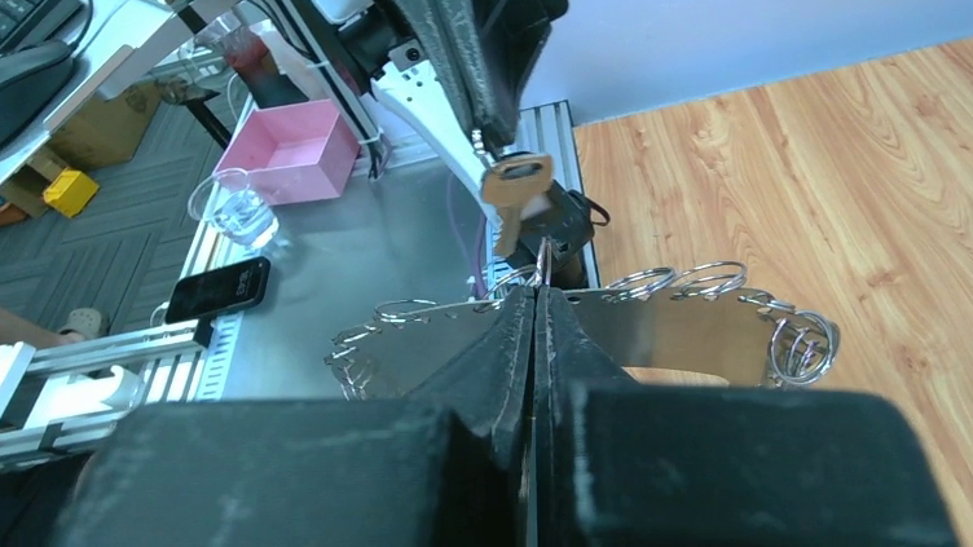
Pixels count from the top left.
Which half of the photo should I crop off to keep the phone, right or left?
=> right
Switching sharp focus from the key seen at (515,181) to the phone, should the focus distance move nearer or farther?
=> farther
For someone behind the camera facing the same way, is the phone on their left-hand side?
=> yes
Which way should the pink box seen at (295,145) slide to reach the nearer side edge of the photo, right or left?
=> left
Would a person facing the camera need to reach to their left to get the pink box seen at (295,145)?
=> no
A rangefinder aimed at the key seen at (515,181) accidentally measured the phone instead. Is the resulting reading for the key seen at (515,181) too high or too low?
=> too high
